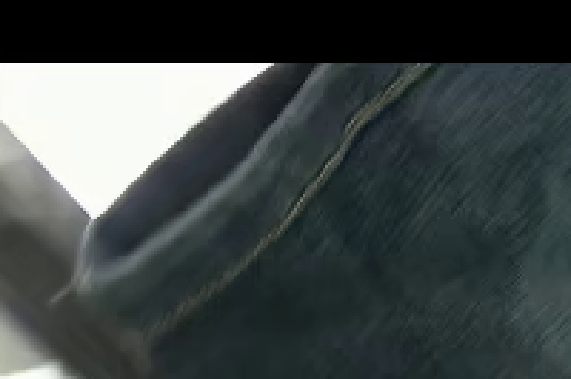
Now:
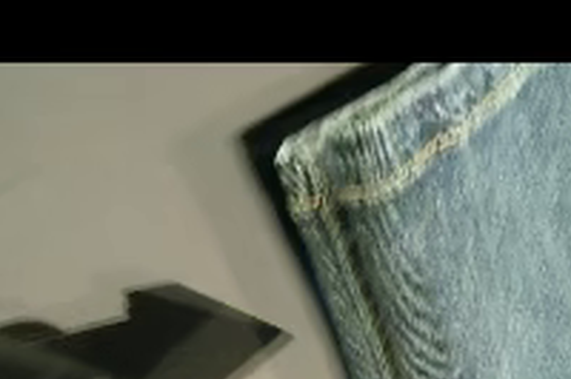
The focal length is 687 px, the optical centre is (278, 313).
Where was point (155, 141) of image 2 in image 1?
out of view
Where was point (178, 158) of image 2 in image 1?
out of view
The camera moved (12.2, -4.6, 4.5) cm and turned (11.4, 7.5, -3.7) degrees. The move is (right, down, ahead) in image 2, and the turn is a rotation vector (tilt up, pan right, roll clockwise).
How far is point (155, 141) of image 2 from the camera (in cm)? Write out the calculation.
Same point in image 1: out of view, so can't triangulate
Depth by eye ≈ 17.3 cm
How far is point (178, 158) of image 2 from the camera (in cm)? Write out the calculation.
Same point in image 1: out of view, so can't triangulate
Depth by eye ≈ 17.6 cm
